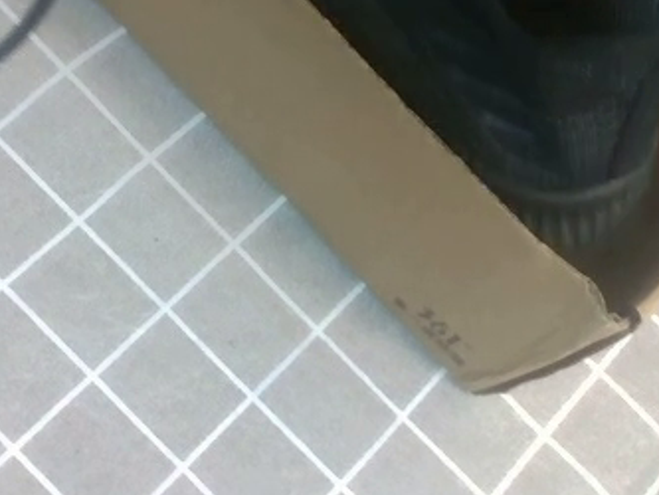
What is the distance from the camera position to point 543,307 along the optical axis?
0.395 m

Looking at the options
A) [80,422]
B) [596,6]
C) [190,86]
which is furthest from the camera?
[190,86]

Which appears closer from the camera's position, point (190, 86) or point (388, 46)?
point (388, 46)

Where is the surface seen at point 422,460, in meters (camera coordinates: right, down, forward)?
(0.037, 0.085, 0.474)

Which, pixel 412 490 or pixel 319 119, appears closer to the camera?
pixel 319 119

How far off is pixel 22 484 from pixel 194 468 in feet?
0.207

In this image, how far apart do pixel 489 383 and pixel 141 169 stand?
16.3 centimetres

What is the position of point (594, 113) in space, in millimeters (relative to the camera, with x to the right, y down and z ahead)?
(86, -43, 391)

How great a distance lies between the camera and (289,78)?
0.423 m

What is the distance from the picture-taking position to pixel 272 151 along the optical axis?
0.472m

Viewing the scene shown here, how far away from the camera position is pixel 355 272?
0.491 metres

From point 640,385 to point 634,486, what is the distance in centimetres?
4.4

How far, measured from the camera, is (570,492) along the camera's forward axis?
19.23 inches

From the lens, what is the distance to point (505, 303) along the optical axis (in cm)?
41.2

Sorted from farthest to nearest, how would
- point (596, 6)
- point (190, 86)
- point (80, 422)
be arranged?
point (190, 86) → point (80, 422) → point (596, 6)

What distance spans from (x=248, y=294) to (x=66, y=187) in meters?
0.084

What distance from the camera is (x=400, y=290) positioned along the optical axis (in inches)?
18.43

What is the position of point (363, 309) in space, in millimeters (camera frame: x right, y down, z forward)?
(14, 26, 487)

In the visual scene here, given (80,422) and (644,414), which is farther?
(644,414)

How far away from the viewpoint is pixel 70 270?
45.7 cm

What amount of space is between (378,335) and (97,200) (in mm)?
126

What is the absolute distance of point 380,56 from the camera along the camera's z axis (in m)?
0.418

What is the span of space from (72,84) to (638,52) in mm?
225
